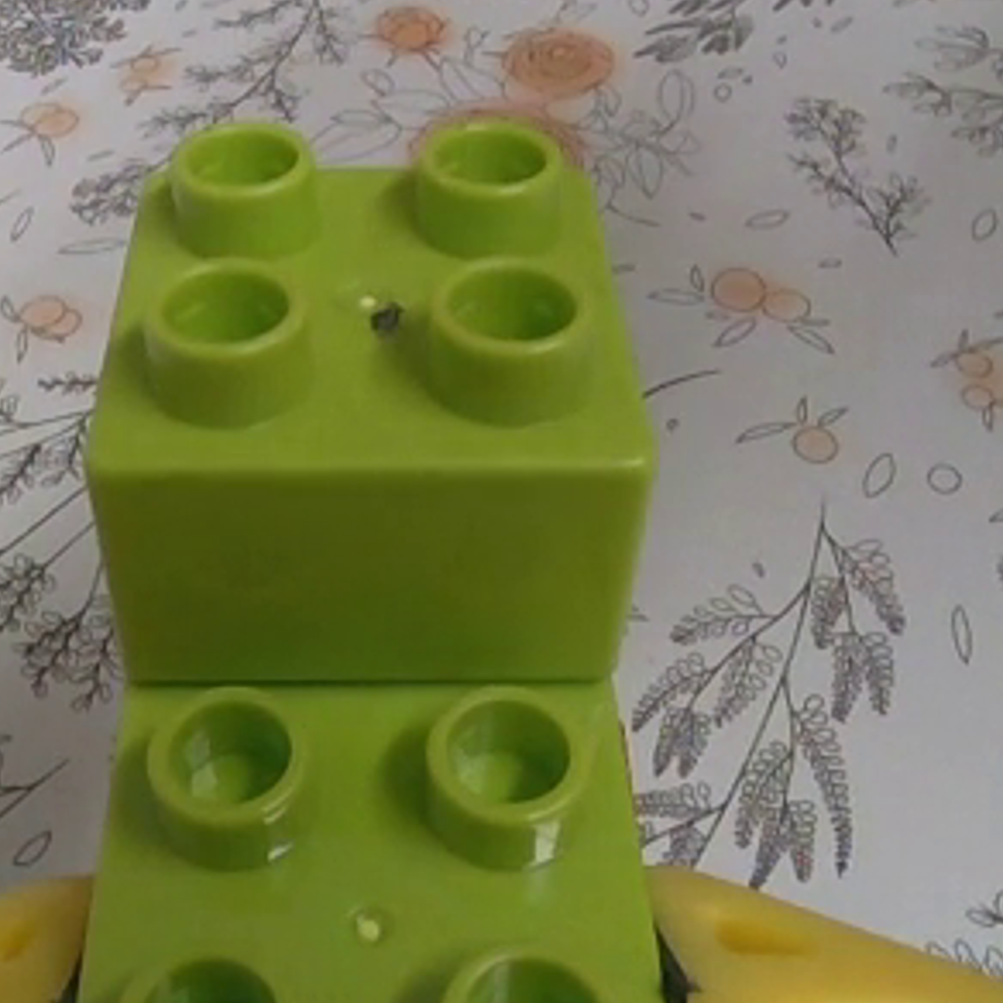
Q: To grasp the lime-green studded brick located at (372, 455), what opening width is needed?
A: 3.0 cm.
Q: Give me the direct distance from the lime-green studded brick located at (372, 455) to the lime green lego brick located at (365, 884).
A: 2.5 cm.
